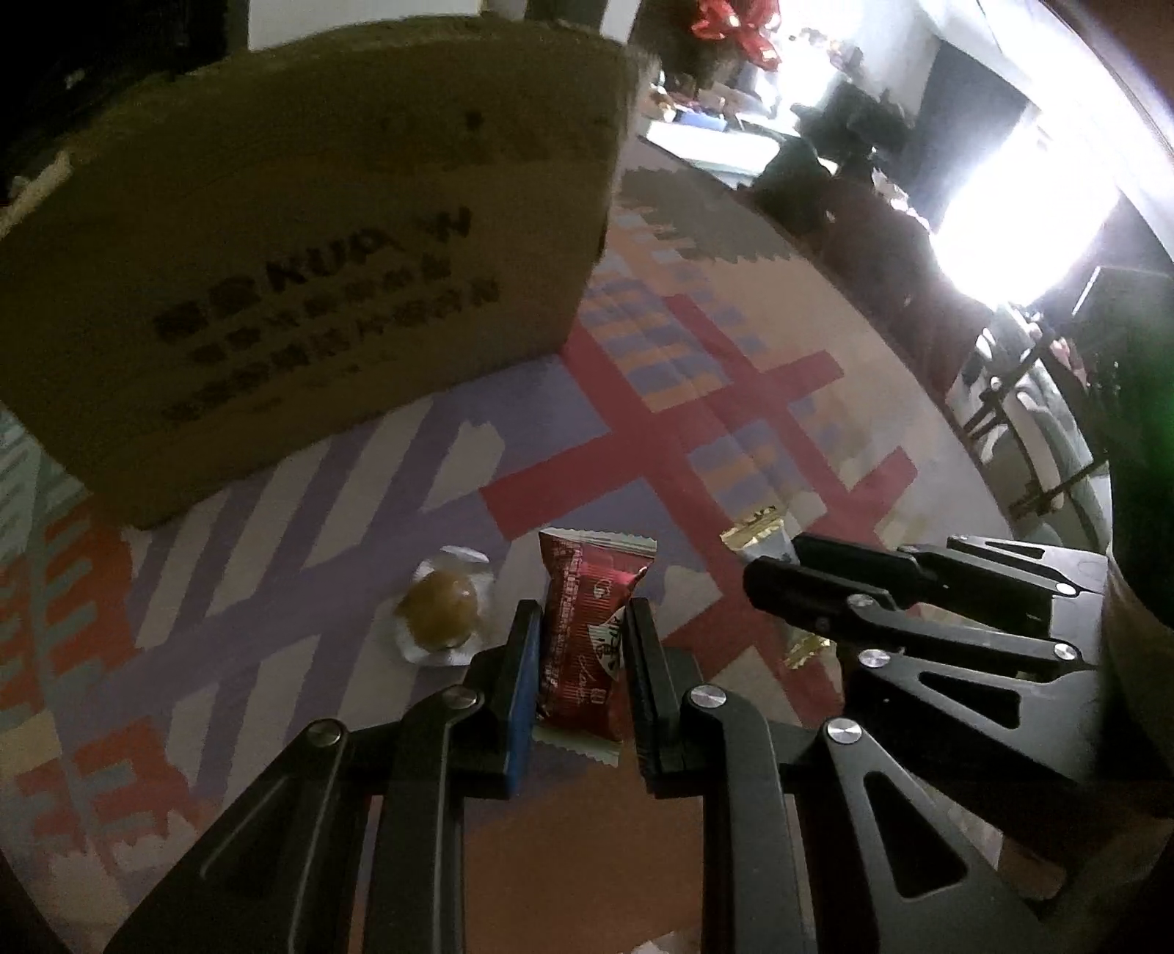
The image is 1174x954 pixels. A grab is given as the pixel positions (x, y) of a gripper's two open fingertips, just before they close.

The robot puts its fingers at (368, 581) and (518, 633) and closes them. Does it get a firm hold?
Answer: Yes

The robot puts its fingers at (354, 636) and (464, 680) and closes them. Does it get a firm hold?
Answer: No

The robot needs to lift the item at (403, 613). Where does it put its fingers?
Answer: [[379, 579], [508, 628]]

